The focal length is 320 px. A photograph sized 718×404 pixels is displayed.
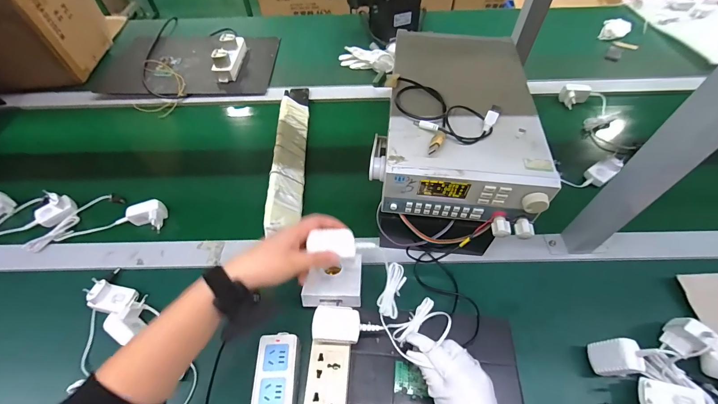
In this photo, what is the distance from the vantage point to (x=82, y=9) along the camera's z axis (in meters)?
0.867

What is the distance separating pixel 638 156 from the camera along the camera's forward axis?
1.342 feet

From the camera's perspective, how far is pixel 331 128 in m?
0.772

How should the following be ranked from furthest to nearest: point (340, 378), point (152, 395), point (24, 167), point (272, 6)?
point (272, 6), point (24, 167), point (340, 378), point (152, 395)

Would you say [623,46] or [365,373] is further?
[623,46]

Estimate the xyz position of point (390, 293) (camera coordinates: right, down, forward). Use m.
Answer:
(0.043, 0.127, 0.445)

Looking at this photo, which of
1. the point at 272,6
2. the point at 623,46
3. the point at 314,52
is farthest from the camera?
the point at 272,6

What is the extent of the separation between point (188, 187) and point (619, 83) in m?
1.058

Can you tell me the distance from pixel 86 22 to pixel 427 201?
3.476 feet

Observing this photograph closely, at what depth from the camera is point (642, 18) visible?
3.150ft

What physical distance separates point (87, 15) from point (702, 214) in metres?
2.303

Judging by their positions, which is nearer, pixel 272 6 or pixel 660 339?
pixel 660 339

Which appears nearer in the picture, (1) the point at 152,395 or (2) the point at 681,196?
(1) the point at 152,395

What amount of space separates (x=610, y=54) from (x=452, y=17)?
0.465 metres

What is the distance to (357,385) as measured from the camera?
432mm

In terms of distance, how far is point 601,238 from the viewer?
51.1 cm

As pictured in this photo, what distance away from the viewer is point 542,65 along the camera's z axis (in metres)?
1.050

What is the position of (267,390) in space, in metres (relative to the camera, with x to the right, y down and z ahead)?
(-0.121, 0.247, 0.424)

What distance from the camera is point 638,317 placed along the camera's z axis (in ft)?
1.650

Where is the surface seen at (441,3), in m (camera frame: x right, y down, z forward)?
(0.535, -1.282, 2.085)

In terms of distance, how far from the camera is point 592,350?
1.472ft

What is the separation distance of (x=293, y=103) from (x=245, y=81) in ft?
0.674

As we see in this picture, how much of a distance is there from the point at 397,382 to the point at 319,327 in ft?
0.431
